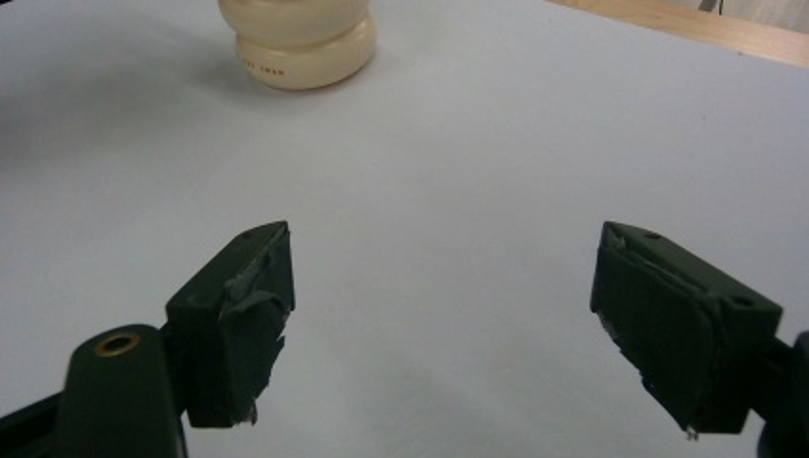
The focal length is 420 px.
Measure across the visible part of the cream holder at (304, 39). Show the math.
Real size: about 9.3 cm
Edge pixels: (237, 44), (374, 44)
Size in pixels = 374 - 237 = 137 px
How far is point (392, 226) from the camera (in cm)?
21.6
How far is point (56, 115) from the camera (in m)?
0.29
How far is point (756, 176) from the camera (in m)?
0.22
